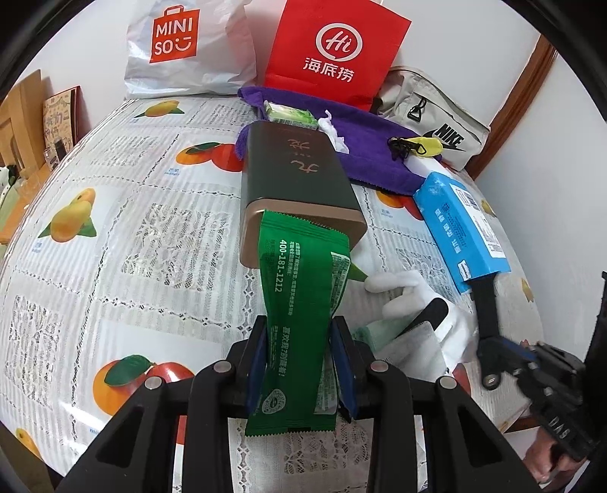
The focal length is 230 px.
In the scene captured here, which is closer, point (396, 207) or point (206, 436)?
point (206, 436)

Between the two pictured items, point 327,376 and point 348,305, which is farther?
point 348,305

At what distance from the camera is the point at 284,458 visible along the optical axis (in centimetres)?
10.7

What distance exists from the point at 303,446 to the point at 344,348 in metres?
0.084

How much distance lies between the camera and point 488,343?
122 mm

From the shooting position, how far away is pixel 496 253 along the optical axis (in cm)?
20.9

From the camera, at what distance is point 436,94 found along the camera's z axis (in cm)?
34.8

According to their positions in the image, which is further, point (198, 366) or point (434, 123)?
point (434, 123)

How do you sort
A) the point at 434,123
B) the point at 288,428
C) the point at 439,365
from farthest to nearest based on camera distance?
the point at 434,123
the point at 439,365
the point at 288,428

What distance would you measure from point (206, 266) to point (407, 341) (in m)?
0.160

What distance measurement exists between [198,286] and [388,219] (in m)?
0.218

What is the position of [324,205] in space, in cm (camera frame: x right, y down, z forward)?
(1.5, -3.6, 14.2)

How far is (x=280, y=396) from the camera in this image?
10.6 cm

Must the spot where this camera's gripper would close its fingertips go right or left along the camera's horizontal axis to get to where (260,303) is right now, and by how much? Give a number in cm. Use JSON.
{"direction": "left", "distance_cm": 2.7}

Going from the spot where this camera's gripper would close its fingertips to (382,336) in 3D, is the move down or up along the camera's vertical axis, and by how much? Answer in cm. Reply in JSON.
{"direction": "down", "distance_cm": 2.0}

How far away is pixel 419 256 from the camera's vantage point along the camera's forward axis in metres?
0.244

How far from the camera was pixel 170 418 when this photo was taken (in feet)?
0.189

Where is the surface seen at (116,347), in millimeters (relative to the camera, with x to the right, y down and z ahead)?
(-120, 55, 111)

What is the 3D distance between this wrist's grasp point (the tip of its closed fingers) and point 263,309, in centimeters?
3.8

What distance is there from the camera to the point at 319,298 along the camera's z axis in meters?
0.115

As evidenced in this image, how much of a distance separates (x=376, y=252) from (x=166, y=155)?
254mm

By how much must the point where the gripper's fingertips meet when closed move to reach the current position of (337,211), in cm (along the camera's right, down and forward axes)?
(2.4, -6.8, 1.3)

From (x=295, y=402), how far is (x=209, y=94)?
18.42 inches

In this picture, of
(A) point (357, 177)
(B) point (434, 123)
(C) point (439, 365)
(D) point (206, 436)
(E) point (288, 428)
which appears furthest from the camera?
(B) point (434, 123)

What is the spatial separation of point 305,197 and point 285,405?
121mm

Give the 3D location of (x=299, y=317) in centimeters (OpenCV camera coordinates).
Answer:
(0.0, 2.6, 11.2)

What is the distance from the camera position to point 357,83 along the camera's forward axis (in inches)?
13.69
